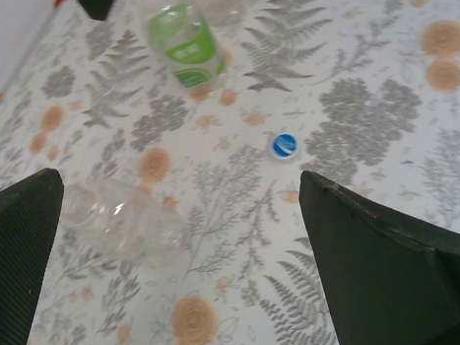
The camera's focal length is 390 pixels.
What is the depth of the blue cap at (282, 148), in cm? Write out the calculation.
Actual size ~ 2.7 cm
Edges: (274, 156), (294, 137)
Size in pixels = sqrt((294 - 274)**2 + (156 - 137)**2) = 28 px
Depth = focal length * actual size / size in pixels = 390 * 2.7 / 28 = 37.6 cm
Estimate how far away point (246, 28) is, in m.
0.478
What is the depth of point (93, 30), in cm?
60.1
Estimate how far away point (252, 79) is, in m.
0.446
